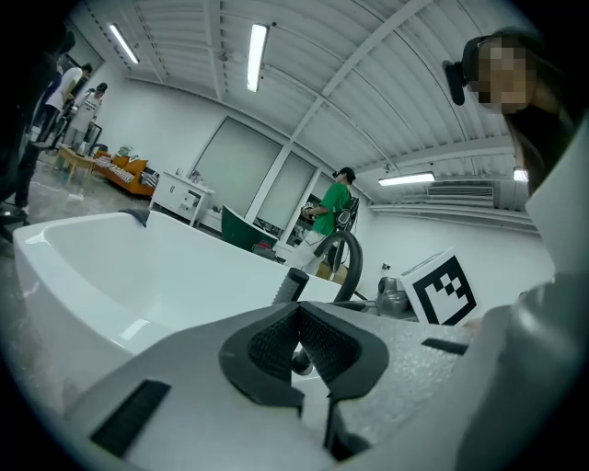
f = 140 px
distance from camera to pixel (386, 262)?
A. 3.19 metres B. 5.46 metres
-> A. 3.19 metres
how far away is pixel (386, 262) from pixel (360, 197)
A. 3.37 metres B. 1.20 metres C. 2.01 metres D. 5.67 metres
-> C. 2.01 metres
Give the depth of pixel (213, 197) relative to the camera.
A. 1.89 metres B. 2.80 metres
-> B. 2.80 metres
Am I right that pixel (186, 212) is closer to the camera than pixel (326, 175), or not?
A. No B. Yes
-> B. Yes
What depth would a depth sensor at the camera report for pixel (232, 199)?
A. 1.70 metres B. 2.95 metres C. 5.10 metres
-> B. 2.95 metres
